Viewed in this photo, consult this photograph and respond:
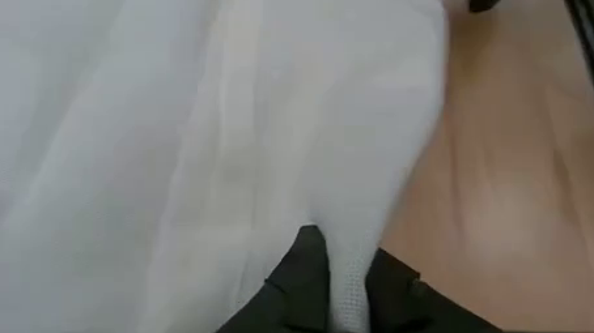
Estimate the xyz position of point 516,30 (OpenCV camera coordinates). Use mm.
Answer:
(139, -86, 274)

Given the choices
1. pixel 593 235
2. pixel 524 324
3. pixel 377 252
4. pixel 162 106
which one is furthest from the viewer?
pixel 593 235

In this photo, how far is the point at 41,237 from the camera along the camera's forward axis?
0.106 metres

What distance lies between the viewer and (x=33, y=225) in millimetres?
107

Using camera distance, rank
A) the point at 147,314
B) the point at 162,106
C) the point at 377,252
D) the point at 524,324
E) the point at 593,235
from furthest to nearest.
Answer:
the point at 593,235
the point at 524,324
the point at 162,106
the point at 147,314
the point at 377,252

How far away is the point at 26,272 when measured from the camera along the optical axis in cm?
10.2

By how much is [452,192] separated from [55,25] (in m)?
0.161

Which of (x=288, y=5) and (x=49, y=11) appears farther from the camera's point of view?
(x=288, y=5)

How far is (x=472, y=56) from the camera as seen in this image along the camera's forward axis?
238mm

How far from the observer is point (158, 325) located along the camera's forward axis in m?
0.106

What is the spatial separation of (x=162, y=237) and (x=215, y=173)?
26 millimetres

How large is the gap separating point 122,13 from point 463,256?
6.14 inches

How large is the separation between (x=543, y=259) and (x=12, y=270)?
0.196 m

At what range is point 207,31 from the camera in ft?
0.513

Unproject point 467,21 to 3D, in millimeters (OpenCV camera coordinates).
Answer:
(100, -85, 254)

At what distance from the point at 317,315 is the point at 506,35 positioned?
261 mm

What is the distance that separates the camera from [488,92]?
8.97 inches

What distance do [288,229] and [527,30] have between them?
0.796 ft

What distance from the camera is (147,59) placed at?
0.141 meters

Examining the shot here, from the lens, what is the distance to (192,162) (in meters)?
0.131

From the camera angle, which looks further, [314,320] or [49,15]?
[49,15]

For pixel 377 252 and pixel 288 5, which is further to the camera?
pixel 288 5

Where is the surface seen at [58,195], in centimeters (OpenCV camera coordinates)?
(-6.4, 0.8, 11.2)
